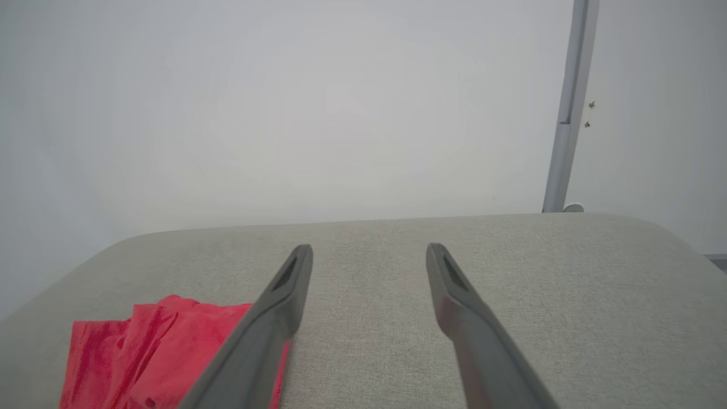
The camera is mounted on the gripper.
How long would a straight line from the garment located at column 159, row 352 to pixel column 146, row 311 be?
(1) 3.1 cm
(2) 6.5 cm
2
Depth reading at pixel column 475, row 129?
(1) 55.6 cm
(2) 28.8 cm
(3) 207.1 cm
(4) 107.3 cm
1
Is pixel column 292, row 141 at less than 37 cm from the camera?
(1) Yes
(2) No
2
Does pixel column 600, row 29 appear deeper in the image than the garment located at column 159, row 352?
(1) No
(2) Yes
2
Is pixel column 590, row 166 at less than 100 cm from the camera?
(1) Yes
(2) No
1
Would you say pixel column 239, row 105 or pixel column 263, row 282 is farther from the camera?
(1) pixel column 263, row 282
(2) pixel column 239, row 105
2
